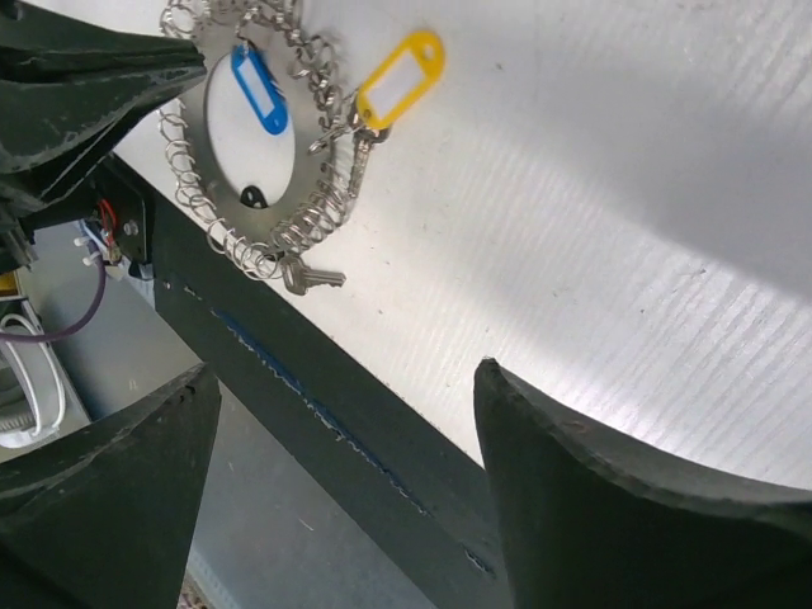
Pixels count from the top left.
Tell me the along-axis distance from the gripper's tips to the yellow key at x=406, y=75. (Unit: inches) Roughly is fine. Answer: 5 in.
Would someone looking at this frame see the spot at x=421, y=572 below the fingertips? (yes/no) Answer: Yes.
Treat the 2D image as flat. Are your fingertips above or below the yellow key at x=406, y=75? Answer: Below.
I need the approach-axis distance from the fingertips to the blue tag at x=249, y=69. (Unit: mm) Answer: 203 mm.
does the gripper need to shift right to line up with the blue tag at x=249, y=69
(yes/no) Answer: No.
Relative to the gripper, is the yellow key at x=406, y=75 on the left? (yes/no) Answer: No.
